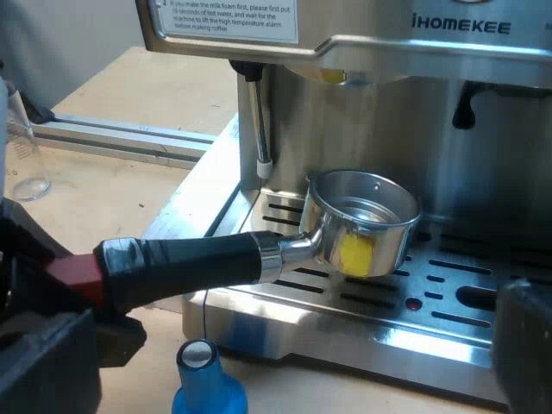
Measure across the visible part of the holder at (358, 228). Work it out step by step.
Real span: about 15.9 cm
Opposite edges: (97, 260), (420, 214)
Span in the image = sqrt((420 - 97)^2 + (260 - 214)^2) = 326 px
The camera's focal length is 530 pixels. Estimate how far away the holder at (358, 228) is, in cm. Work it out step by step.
Distance = focal length * real span / span in the image = 530 * 15.9 / 326 = 25.8 cm
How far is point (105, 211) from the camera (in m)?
0.53
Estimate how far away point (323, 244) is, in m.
0.27
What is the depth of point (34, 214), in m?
0.53
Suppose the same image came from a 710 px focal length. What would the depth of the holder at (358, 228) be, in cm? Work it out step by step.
Distance = focal length * real span / span in the image = 710 * 15.9 / 326 = 34.6 cm
